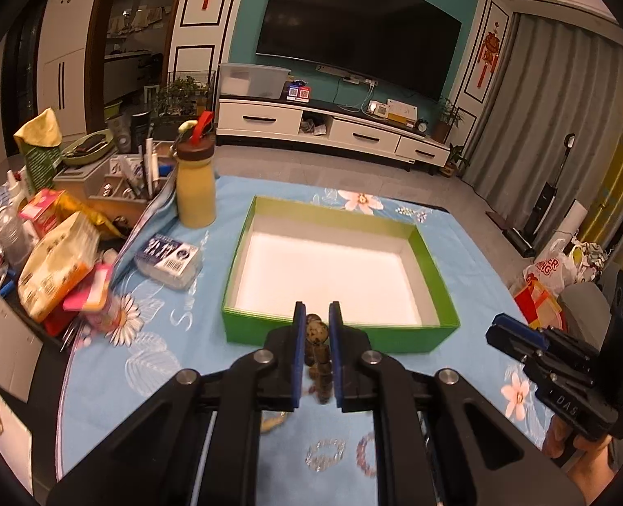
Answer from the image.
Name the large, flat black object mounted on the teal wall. It is a television.
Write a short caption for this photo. Gripper over a table with an open green box
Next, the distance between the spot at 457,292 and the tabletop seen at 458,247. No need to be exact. Roughly 163 mm in a straight line.
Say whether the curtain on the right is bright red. No, it's grey.
